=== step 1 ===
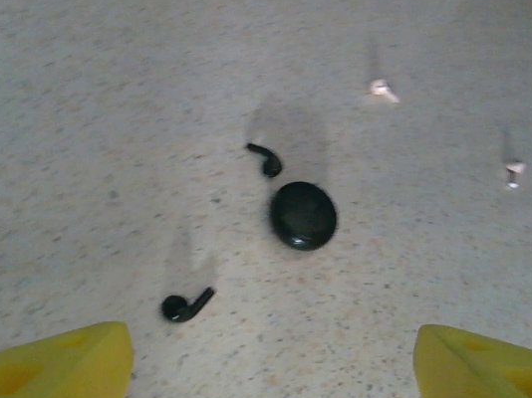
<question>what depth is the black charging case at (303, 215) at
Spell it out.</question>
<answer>Two hundred fifty-eight millimetres.</answer>
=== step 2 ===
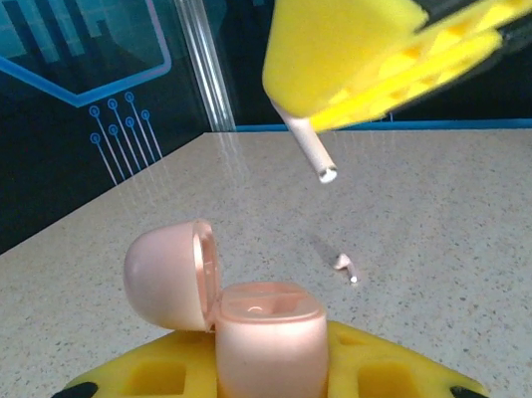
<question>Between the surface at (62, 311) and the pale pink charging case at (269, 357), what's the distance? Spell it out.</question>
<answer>Three hundred eighty-five millimetres.</answer>
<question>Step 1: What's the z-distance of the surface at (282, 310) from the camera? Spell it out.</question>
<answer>Two hundred forty-four millimetres.</answer>
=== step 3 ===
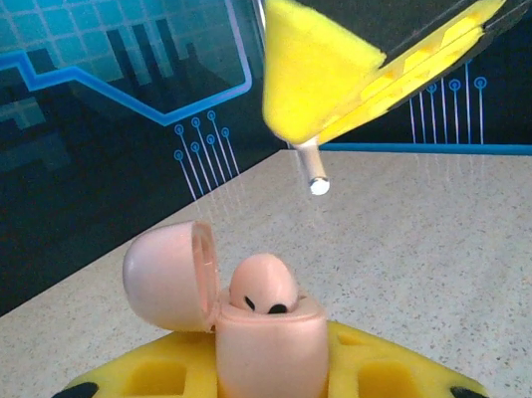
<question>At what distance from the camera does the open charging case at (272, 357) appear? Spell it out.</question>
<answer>Fifty-nine millimetres.</answer>
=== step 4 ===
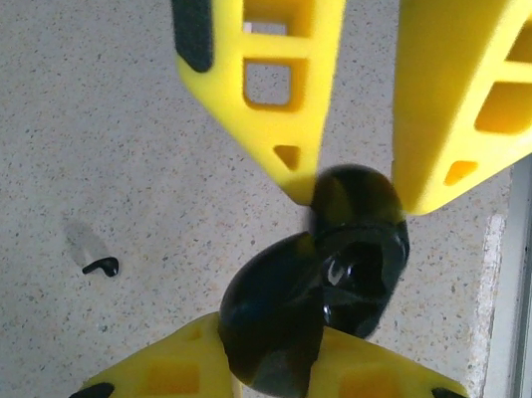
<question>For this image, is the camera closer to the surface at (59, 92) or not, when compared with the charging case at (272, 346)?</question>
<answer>No.</answer>
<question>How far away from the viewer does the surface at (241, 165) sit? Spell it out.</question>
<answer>Three hundred forty-eight millimetres.</answer>
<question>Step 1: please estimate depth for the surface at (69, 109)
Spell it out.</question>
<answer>Two hundred fifty-three millimetres.</answer>
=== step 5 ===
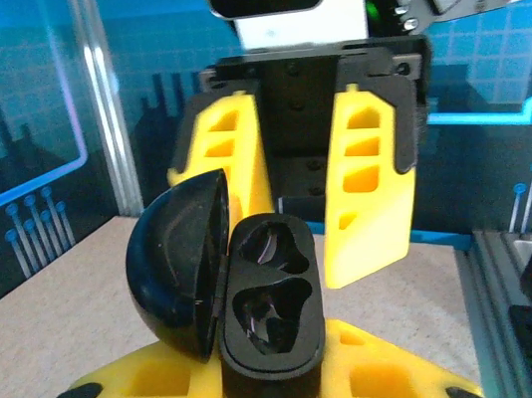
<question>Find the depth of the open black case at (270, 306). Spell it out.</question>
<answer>Eighty-two millimetres.</answer>
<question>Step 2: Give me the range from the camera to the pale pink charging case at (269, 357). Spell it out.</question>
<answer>Sixty millimetres.</answer>
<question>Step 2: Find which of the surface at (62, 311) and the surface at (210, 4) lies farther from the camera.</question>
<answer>The surface at (210, 4).</answer>
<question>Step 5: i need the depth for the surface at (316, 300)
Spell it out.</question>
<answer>Seventy-nine millimetres.</answer>
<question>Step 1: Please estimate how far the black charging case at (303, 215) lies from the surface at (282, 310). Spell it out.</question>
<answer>Sixty-two millimetres.</answer>
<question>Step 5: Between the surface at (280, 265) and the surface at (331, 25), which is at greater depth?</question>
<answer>The surface at (331, 25).</answer>
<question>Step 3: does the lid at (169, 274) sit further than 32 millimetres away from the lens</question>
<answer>Yes.</answer>
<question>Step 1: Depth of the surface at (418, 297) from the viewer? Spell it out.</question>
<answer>Two hundred eighty-three millimetres.</answer>
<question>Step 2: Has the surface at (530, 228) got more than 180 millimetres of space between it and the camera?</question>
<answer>Yes.</answer>
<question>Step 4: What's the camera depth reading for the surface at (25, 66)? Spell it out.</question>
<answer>Four hundred twenty-four millimetres.</answer>
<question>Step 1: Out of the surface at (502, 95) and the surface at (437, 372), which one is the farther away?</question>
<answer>The surface at (502, 95).</answer>
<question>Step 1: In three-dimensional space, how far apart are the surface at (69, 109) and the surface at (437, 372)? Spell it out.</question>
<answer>Two hundred fifty-seven millimetres.</answer>
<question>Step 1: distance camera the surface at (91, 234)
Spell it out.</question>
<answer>Two hundred twenty-four millimetres.</answer>
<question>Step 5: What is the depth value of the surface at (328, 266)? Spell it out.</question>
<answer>One hundred five millimetres.</answer>
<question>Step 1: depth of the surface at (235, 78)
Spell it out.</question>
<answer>Three hundred sixteen millimetres.</answer>
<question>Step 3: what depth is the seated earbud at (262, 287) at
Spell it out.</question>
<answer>Sixty-seven millimetres.</answer>
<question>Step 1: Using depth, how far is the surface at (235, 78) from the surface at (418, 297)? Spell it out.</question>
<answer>Two hundred twenty-one millimetres.</answer>
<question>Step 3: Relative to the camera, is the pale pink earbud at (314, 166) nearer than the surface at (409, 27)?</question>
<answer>No.</answer>
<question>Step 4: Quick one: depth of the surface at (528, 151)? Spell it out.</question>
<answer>Seventy-one millimetres.</answer>
